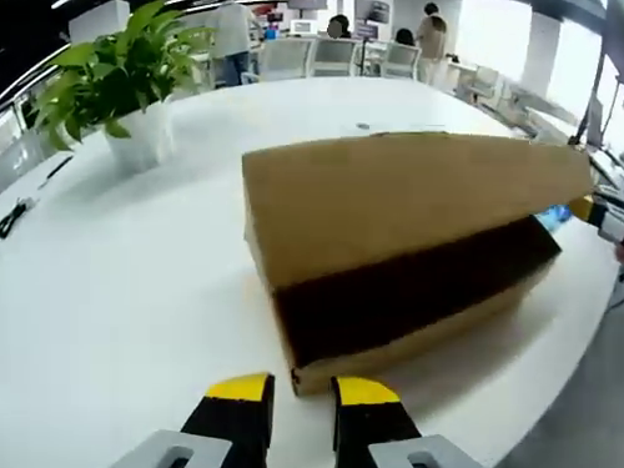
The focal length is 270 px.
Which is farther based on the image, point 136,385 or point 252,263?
point 252,263

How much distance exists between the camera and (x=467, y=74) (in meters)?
3.353

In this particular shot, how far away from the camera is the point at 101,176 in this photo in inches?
17.63

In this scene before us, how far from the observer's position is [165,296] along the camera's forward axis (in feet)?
0.817

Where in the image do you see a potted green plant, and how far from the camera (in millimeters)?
(126, 86), 309 millimeters

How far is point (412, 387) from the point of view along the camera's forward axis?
18.9cm

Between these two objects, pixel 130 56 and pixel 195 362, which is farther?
pixel 130 56

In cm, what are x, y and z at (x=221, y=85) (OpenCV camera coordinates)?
(-97.9, -166.8, 246.5)

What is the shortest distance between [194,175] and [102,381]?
352 millimetres

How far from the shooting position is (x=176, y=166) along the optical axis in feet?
1.455

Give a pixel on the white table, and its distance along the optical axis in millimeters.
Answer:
(79, 300), 232 millimeters

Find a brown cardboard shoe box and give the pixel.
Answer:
[402, 206]

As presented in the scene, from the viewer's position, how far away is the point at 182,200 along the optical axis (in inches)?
14.45

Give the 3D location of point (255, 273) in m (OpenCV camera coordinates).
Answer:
(-0.061, 0.043, 0.275)

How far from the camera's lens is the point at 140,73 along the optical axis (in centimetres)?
31.3

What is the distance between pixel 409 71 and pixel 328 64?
48.69 inches

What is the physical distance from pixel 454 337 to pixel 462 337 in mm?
10

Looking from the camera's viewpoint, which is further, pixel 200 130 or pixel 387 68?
pixel 387 68

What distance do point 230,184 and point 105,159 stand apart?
0.442 metres

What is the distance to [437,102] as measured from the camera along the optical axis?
82.7cm
